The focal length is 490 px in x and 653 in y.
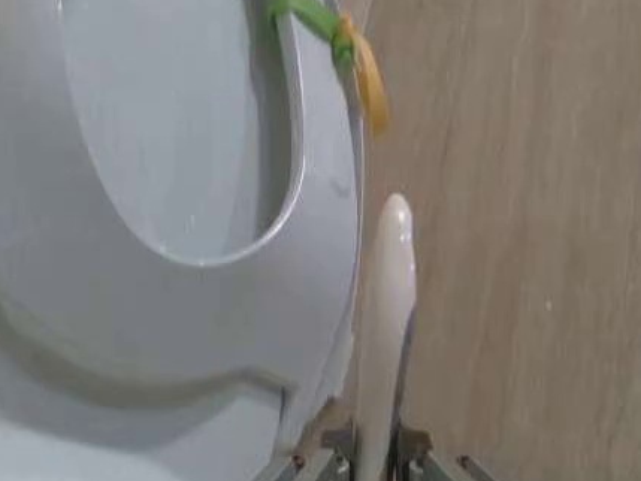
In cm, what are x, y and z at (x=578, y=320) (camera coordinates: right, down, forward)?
(34.1, 7.9, 61.5)

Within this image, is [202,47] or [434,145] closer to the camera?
[202,47]

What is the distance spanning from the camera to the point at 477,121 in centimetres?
83.1

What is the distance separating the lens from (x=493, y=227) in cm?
74.4

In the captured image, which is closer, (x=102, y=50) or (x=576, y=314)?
(x=102, y=50)

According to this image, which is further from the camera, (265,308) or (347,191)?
(347,191)

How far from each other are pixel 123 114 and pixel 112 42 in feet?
0.141

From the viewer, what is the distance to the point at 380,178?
938mm

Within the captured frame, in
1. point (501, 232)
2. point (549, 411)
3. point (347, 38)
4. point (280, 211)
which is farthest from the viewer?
point (501, 232)

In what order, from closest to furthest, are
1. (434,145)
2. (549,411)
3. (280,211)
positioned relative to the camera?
1. (280,211)
2. (549,411)
3. (434,145)

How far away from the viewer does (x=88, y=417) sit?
35.0cm

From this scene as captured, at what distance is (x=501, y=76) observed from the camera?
0.827 meters

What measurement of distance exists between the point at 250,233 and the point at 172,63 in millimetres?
129

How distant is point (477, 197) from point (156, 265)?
22.56 inches

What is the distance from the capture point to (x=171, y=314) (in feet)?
1.189

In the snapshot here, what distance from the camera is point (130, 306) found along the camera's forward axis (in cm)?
34.3

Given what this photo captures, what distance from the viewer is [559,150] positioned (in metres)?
0.712

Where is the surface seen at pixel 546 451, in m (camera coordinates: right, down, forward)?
(0.288, 0.203, 0.589)

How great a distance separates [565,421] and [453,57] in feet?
1.775

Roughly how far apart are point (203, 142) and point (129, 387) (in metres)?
0.179

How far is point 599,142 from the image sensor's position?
67.6 centimetres

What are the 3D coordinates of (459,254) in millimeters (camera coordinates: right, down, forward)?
(222, 17, 768)

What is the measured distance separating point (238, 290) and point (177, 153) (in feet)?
0.362
